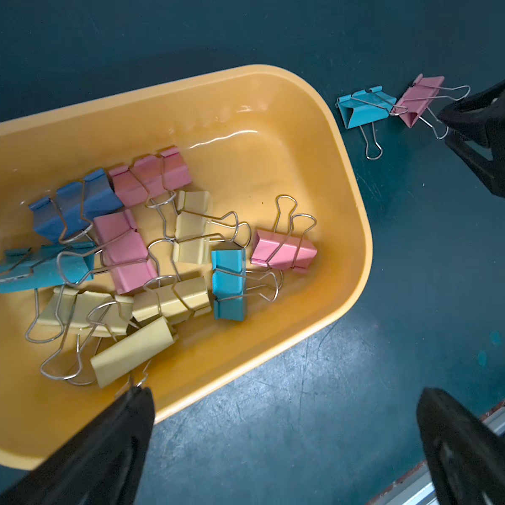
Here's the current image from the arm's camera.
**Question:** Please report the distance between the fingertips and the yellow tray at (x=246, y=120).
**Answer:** 196 millimetres

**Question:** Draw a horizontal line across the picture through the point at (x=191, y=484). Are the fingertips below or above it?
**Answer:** above

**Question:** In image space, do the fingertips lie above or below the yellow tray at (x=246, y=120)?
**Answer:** below

